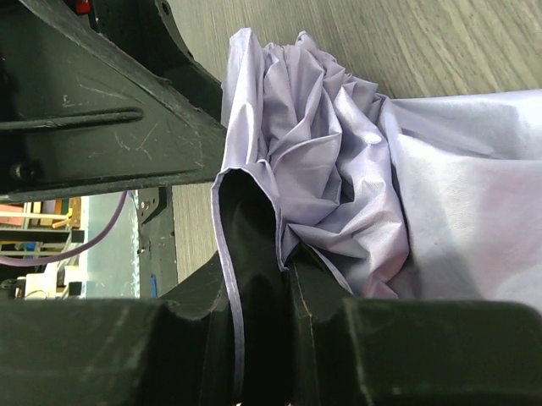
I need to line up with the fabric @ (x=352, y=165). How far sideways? 3.4 centimetres right
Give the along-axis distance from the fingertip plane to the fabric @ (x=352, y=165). 1.3 centimetres
